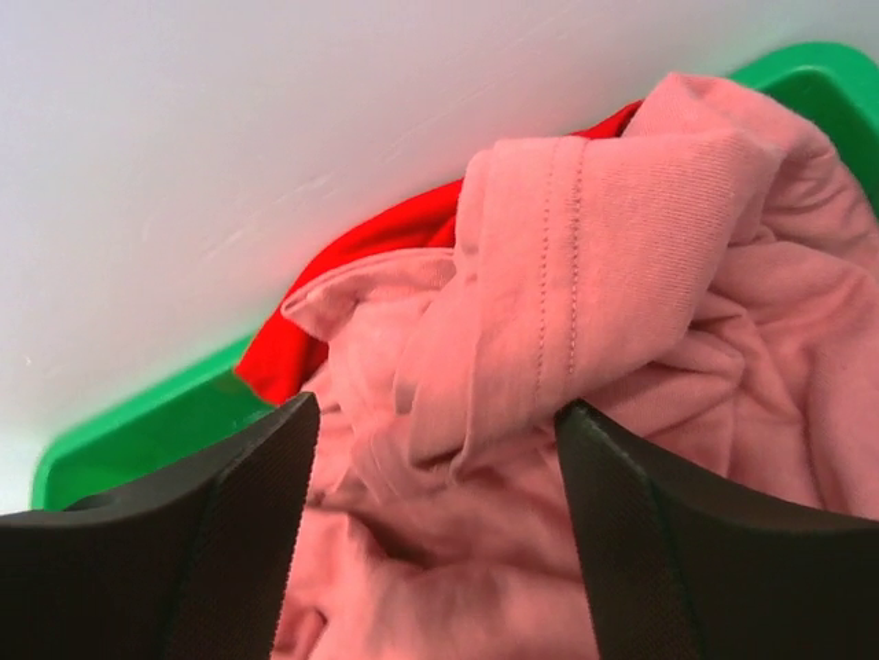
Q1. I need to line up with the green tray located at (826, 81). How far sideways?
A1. Should be 11.9 cm right.

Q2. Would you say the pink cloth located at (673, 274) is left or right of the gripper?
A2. Looks like right.

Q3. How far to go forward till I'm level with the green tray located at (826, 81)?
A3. 8.3 cm in the pointing direction.

